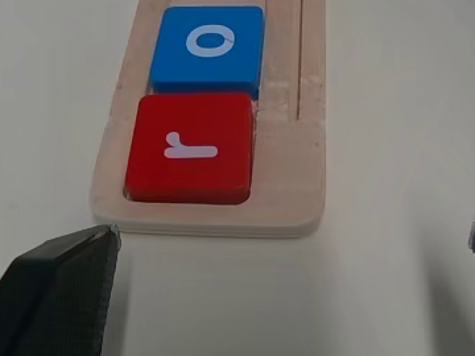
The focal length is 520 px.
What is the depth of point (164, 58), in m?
0.15
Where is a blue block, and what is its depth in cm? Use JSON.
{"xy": [209, 48], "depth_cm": 15.1}
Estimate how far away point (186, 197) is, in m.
0.13
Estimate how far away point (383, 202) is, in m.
0.13
